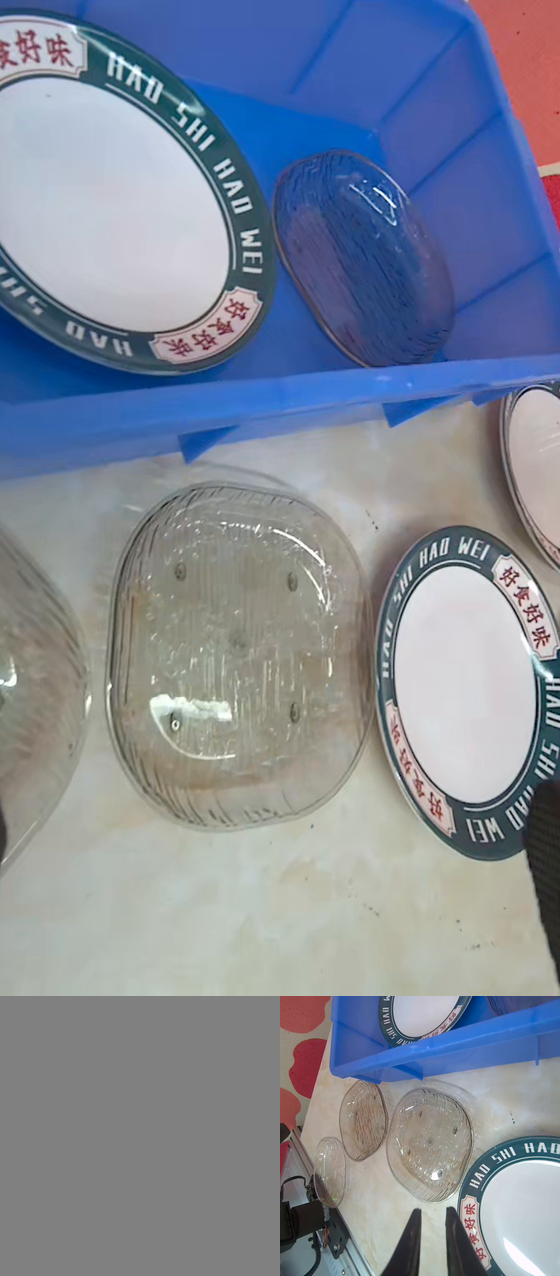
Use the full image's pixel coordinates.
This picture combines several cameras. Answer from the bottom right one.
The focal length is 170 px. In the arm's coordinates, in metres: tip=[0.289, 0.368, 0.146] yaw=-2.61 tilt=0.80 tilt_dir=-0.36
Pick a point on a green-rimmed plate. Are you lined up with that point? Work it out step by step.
Green-rimmed plate: at (553, 1212)
Going straight down, the gripper lands at: (487, 1180)
Error right in the image ≈ 0.062 m
Error up in the image ≈ -0.025 m
Image right, in the arm's axes = (cos(yaw), sin(yaw)) = (cos(-2.61), sin(-2.61)) = (-0.862, -0.507)
Image up, in the arm's axes = (-sin(yaw), cos(yaw)) = (0.507, -0.862)
Move = error right · image right + error up · image up = 0.062 · (-0.862, -0.507) + (-0.025) · (0.507, -0.862) = (-0.066, -0.010) m
Goal = tip + move = (0.289, 0.368) + (-0.066, -0.010) = (0.223, 0.358) m
Length of the move = √((-0.066)² + (-0.010)²) = 0.067 m
Lined up (within 0.02 m)? 0.067 ≥ 0.02, so no
